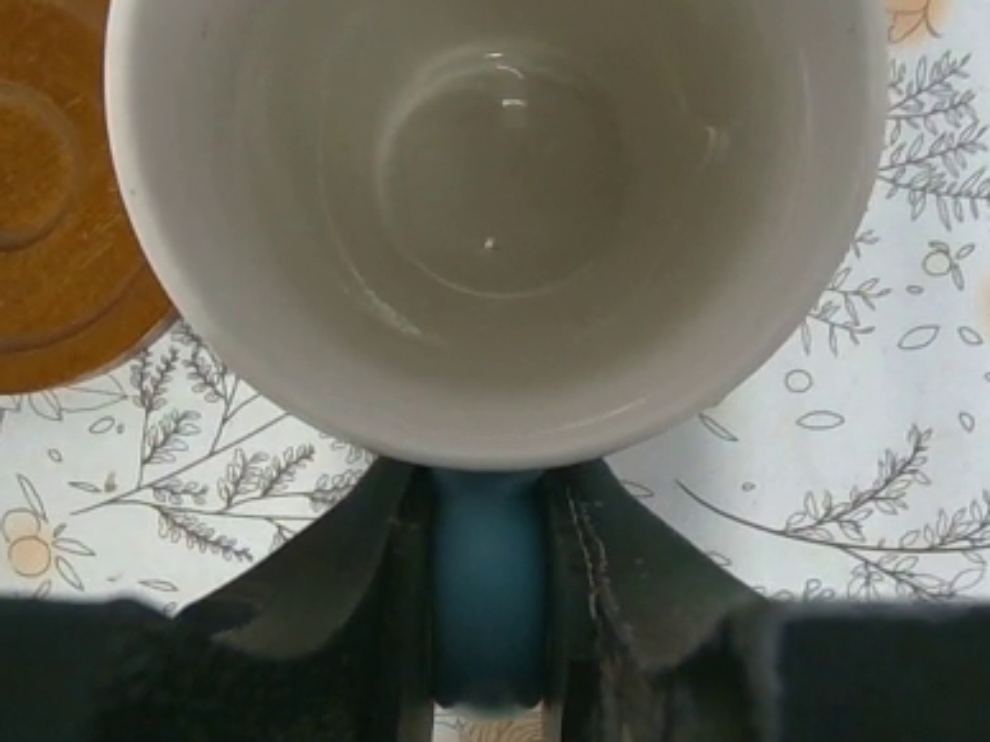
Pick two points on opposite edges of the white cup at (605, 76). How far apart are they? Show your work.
True span ≈ 8.0 cm
Opposite edges: (108, 76), (886, 76)
Span in the image = 886 - 108 = 778 px
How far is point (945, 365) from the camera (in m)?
0.25
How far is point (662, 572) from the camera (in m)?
0.08
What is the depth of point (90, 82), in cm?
23.8
